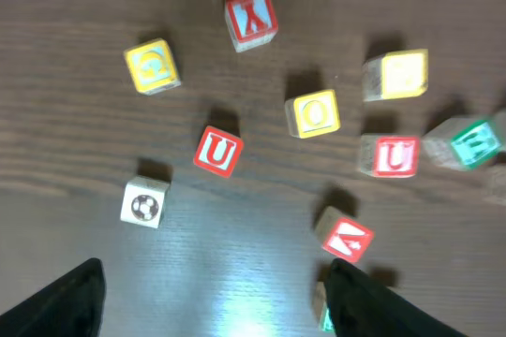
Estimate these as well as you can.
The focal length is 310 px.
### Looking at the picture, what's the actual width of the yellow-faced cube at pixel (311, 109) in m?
0.038

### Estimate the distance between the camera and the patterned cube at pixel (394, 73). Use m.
0.214

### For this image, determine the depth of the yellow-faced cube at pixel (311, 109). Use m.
0.221

